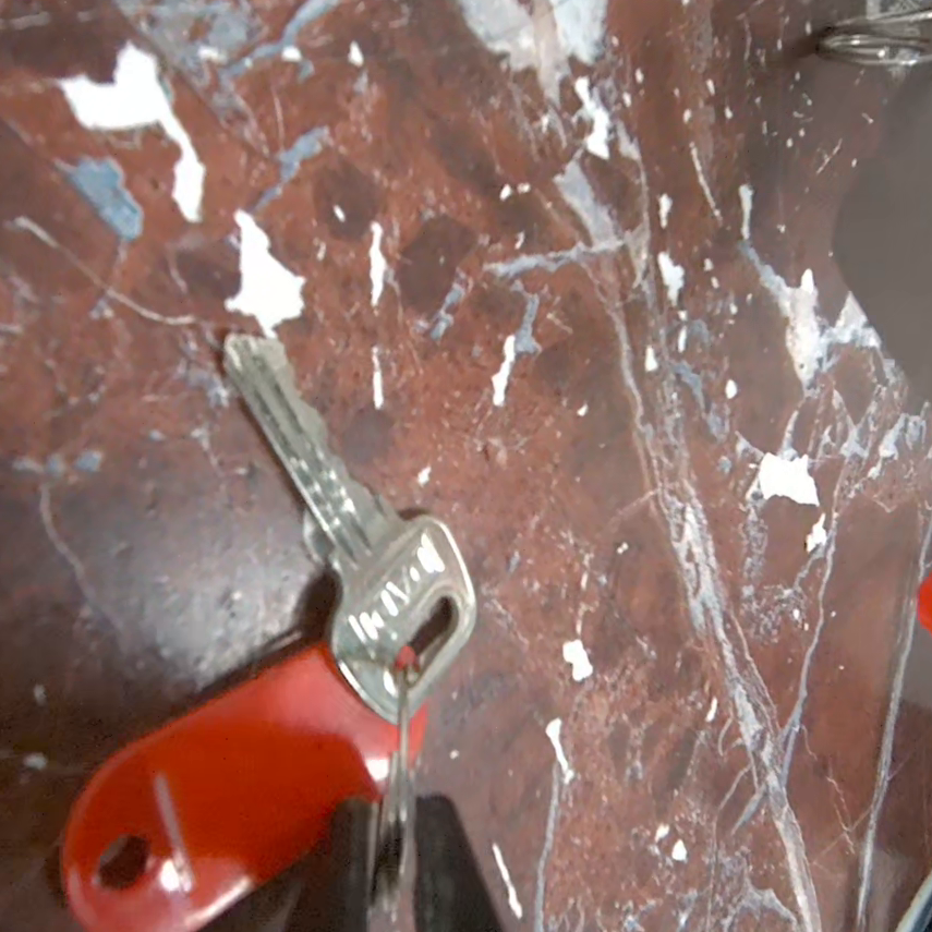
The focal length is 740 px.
The red-orange key at pixel x=212, y=802 has a width of 23 millimetres.
